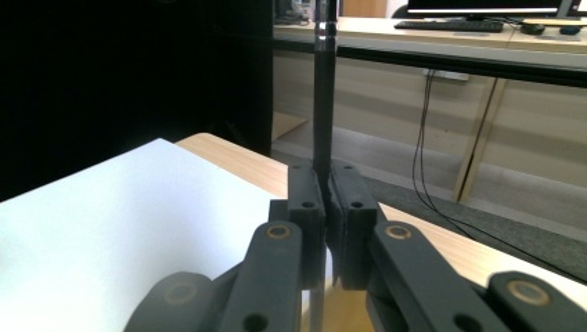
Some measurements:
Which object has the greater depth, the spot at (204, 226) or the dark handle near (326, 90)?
The spot at (204, 226).
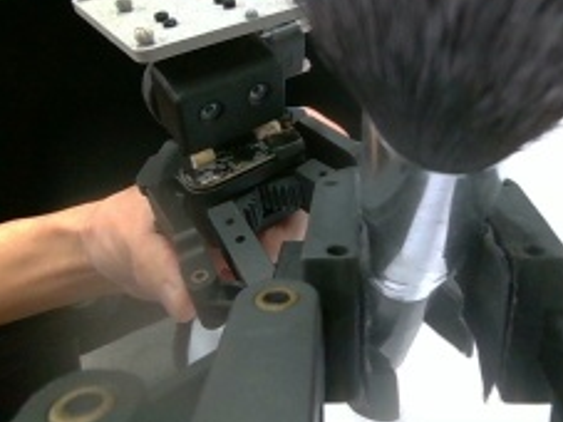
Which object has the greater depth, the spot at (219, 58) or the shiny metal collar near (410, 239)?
The spot at (219, 58).
